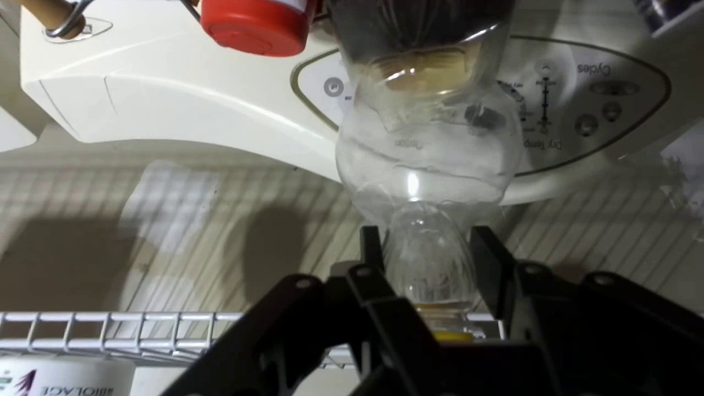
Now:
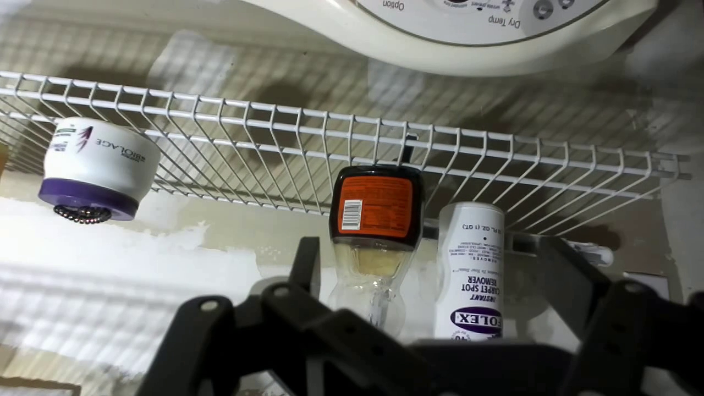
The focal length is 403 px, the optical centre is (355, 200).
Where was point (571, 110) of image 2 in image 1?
[599, 197]
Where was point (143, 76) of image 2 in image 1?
[115, 219]
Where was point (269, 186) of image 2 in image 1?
hidden
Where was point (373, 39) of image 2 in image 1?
hidden
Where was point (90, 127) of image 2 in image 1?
[32, 371]
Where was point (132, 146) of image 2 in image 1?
[94, 380]
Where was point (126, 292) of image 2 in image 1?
out of view
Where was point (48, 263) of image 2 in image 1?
out of view
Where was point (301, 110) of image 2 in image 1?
hidden
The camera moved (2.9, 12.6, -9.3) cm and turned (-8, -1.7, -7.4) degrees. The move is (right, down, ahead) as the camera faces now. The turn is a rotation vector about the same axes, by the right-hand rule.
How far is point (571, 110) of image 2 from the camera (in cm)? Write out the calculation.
In image 1: (599, 197)
Lens distortion: small
Without the rotation = (599, 197) rotated by (8, 1.7, 7.4) degrees = (619, 173)
Shift in y = 173 - 110 = 63 px
Pixels from centre = 173 - 200 = -27 px
Depth = (focal length × move down - pixels from centre × move ahead) / shift = (403 × 12.6 - (-27) × (-9.3)) / 63 = (5077.8 - 251.1) / 63 = 4826.7 / 63 = 76.6 cm
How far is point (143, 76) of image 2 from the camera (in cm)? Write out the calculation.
In image 1: (115, 219)
Lens distortion: small
Without the rotation = (115, 219) rotated by (8, 1.7, 7.4) degrees = (132, 133)
Shift in y = 133 - 76 = 57 px
Pixels from centre = 133 - 200 = -67 px
Depth = (focal length × move down - pixels from centre × move ahead) / shift = (403 × 12.6 - (-67) × (-9.3)) / 57 = (5077.8 - 623.1) / 57 = 4454.7 / 57 = 78.2 cm
